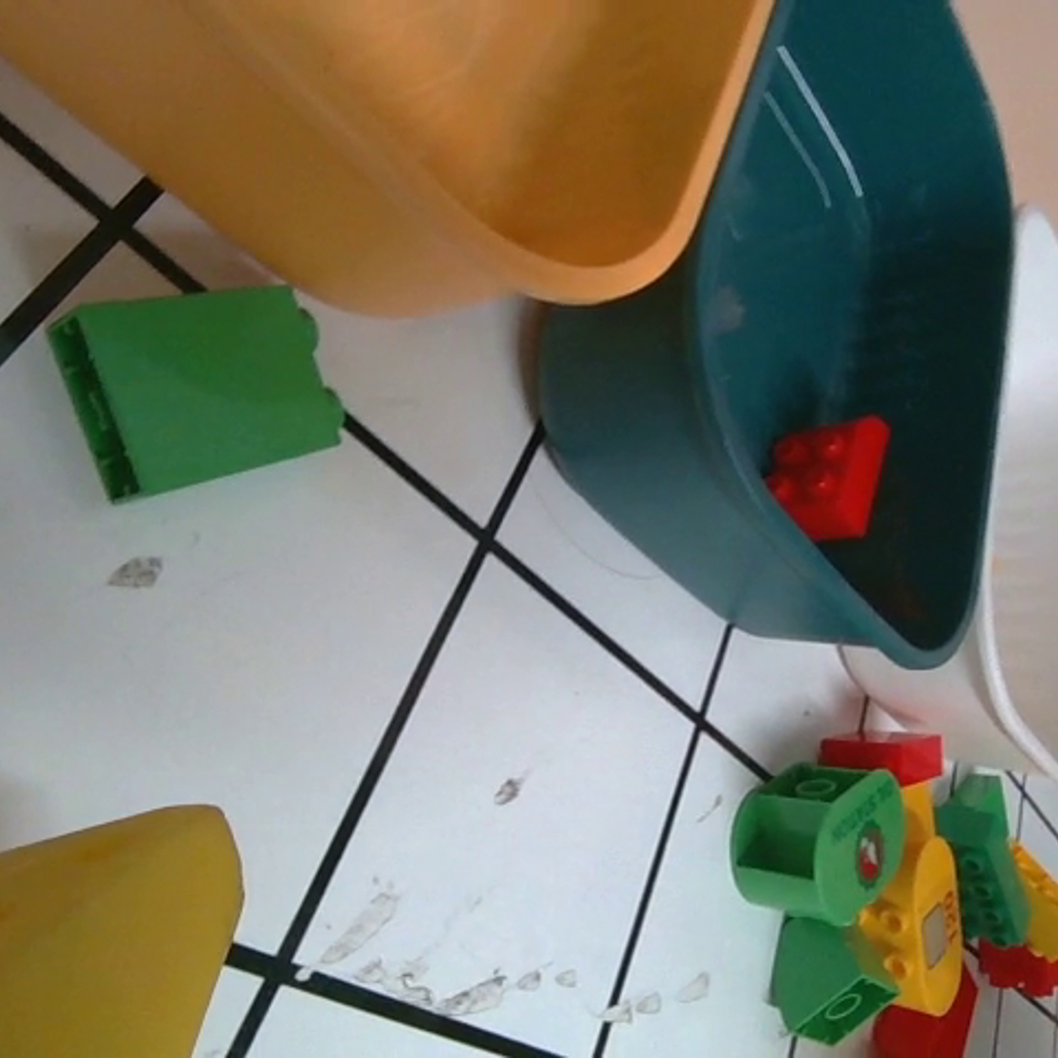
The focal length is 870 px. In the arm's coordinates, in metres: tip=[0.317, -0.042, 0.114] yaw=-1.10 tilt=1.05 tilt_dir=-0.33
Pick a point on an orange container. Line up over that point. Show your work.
Orange container: at (294, 131)
Spot straight below the gripper: (205, 787)
Gap right in the image ≈ -0.022 m (as if seen from straight overhead; perspective puts the point's pixel right of the landing spot)
Gap up in the image ≈ 0.096 m
Image right, in the arm's axes = (cos(yaw), sin(yaw)) = (cos(-1.10), sin(-1.10)) = (0.454, -0.891)
Image up, in the arm's axes = (-sin(yaw), cos(yaw)) = (0.891, 0.454)
Move = gap right * image right + gap up * image up = -0.022 * (0.454, -0.891) + 0.096 * (0.891, 0.454) = (0.076, 0.063) m
Target = tip + move = (0.317, -0.042) + (0.076, 0.063) = (0.393, 0.021) m
Distance to move = sqrt(0.076^2 + 0.063^2) = 0.099 m
Already lined up (within 0.02 m)? 0.099 >= 0.02, so no
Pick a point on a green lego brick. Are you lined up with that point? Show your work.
Green lego brick: at (195, 386)
Spot straight below the gripper: (205, 787)
Gap right in the image ≈ -0.016 m
Gap up in the image ≈ 0.069 m
Image right, in the arm's axes = (cos(yaw), sin(yaw)) = (cos(-1.10), sin(-1.10)) = (0.454, -0.891)
Image up, in the arm's axes = (-sin(yaw), cos(yaw)) = (0.891, 0.454)
Move = gap right * image right + gap up * image up = -0.016 * (0.454, -0.891) + 0.069 * (0.891, 0.454) = (0.054, 0.046) m
Target = tip + move = (0.317, -0.042) + (0.054, 0.046) = (0.371, 0.004) m
Distance to move = sqrt(0.054^2 + 0.046^2) = 0.071 m
Lined up (within 0.02 m)? 0.071 >= 0.02, so no
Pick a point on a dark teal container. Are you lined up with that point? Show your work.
Dark teal container: at (836, 292)
Spot straight below the gripper: (205, 787)
Gap right in the image ≈ 0.240 m
Gap up in the image ≈ 0.183 m
Image right, in the arm's axes = (cos(yaw), sin(yaw)) = (cos(-1.10), sin(-1.10)) = (0.454, -0.891)
Image up, in the arm's axes = (-sin(yaw), cos(yaw)) = (0.891, 0.454)
Move = gap right * image right + gap up * image up = 0.240 * (0.454, -0.891) + 0.183 * (0.891, 0.454) = (0.272, -0.131) m
Target = tip + move = (0.317, -0.042) + (0.272, -0.131) = (0.589, -0.173) m
Distance to move = sqrt(0.272^2 + (-0.131)^2) = 0.302 m
Lined up (within 0.02 m)? 0.302 >= 0.02, so no
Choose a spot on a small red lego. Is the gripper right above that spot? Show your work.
Small red lego: at (823, 479)
Spot straight below the gripper: (205, 787)
Gap right in the image ≈ 0.178 m
Gap up in the image ≈ 0.087 m
Image right, in the arm's axes = (cos(yaw), sin(yaw)) = (cos(-1.10), sin(-1.10)) = (0.454, -0.891)
Image up, in the arm's axes = (-sin(yaw), cos(yaw)) = (0.891, 0.454)
Move = gap right * image right + gap up * image up = 0.178 * (0.454, -0.891) + 0.087 * (0.891, 0.454) = (0.158, -0.119) m
Target = tip + move = (0.317, -0.042) + (0.158, -0.119) = (0.475, -0.161) m
Distance to move = sqrt(0.158^2 + (-0.119)^2) = 0.198 m
Lined up (within 0.02 m)? 0.198 >= 0.02, so no
